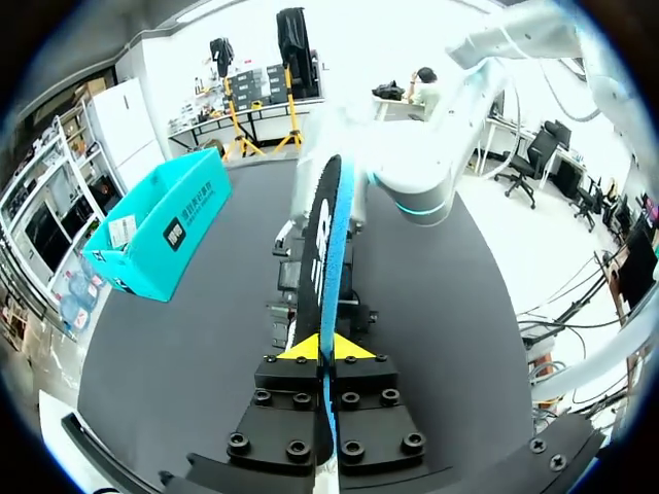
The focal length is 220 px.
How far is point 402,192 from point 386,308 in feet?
0.60

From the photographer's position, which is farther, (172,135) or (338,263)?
(172,135)

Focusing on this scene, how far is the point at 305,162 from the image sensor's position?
0.26 m

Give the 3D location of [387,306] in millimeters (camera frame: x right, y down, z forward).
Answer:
(98, 87, 337)

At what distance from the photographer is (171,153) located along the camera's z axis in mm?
2416

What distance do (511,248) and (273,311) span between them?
75.51 inches

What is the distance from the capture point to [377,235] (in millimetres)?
448

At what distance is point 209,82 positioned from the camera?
2.03 metres

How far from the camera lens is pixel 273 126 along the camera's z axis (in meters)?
2.68

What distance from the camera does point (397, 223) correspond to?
1.531 feet

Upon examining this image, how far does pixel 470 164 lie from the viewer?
2339 millimetres

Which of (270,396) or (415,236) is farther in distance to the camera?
(415,236)

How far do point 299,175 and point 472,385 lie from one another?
388mm

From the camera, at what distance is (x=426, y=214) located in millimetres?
289

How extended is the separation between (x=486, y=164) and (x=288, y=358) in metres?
3.57

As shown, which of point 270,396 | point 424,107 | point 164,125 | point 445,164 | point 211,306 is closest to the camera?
point 270,396

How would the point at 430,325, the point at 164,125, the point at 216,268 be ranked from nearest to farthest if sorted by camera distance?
1. the point at 430,325
2. the point at 216,268
3. the point at 164,125

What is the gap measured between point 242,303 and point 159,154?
3281mm

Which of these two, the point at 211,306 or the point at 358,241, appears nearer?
the point at 211,306

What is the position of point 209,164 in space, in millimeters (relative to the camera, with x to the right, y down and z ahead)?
(-313, -235, 483)

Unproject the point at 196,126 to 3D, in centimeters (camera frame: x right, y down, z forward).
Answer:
(-174.3, -168.1, 213.7)

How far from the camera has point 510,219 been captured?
1.56m

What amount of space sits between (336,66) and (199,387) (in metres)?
3.02
